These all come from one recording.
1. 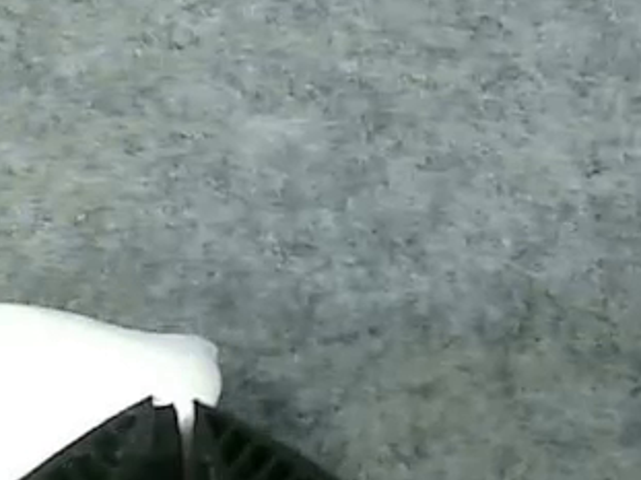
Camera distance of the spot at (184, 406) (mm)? 140
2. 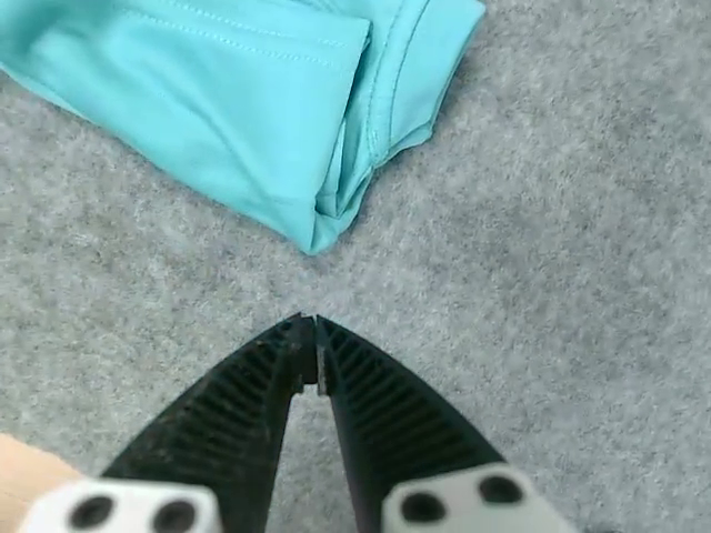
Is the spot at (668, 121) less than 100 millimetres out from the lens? No
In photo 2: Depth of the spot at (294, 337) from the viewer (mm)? 121
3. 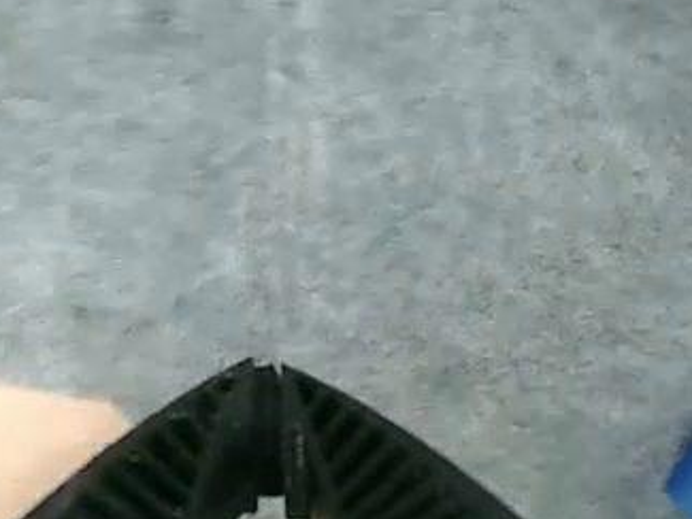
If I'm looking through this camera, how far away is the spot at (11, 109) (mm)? 231
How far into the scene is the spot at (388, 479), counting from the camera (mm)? 108
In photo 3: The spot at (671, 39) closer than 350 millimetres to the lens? Yes
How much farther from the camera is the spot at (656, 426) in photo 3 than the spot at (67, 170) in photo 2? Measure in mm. 76
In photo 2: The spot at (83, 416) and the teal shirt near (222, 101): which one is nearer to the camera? teal shirt near (222, 101)
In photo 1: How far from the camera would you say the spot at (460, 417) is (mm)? 150
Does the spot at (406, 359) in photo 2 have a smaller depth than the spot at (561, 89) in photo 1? No
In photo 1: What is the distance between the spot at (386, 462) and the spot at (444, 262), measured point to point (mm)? 34
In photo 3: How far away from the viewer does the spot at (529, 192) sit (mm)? 247
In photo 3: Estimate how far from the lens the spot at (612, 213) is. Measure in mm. 250
